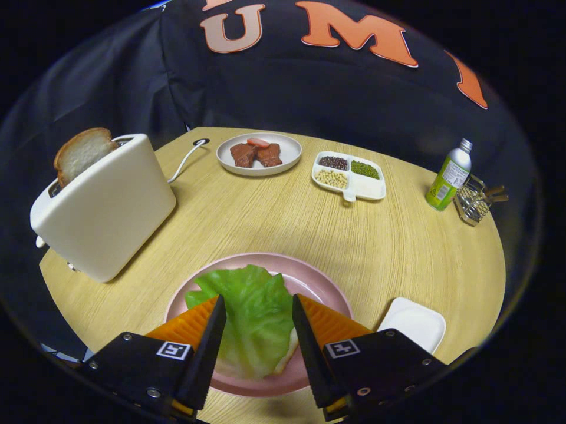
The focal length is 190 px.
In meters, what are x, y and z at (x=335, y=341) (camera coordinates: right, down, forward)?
(0.029, 0.073, 0.073)

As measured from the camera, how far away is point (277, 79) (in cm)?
55.3

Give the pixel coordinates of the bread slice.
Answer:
[81, 155]

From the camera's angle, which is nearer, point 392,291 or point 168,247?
point 392,291

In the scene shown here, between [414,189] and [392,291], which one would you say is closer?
[392,291]

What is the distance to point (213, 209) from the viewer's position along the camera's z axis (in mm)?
331

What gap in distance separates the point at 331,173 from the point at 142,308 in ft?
1.459

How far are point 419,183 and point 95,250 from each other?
67.8cm

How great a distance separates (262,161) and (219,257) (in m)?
0.270

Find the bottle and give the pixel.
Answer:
(448, 176)

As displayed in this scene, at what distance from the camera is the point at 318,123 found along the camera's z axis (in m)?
0.640

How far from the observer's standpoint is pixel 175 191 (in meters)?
0.370

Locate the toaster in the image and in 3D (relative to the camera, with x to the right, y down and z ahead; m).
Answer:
[107,206], at (-0.215, -0.011, 0.166)

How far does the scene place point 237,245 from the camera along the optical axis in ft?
0.907

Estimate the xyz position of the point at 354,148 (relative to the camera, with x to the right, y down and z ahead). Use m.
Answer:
(0.224, -0.222, 0.539)

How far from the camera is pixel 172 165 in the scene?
455 mm

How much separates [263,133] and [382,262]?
18.80 inches

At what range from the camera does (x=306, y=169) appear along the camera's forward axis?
0.437 m

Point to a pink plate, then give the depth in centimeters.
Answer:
(315, 282), 21.1 centimeters

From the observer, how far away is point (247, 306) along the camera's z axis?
0.162 metres

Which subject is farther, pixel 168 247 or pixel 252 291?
pixel 168 247

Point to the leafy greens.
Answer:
[254, 312]
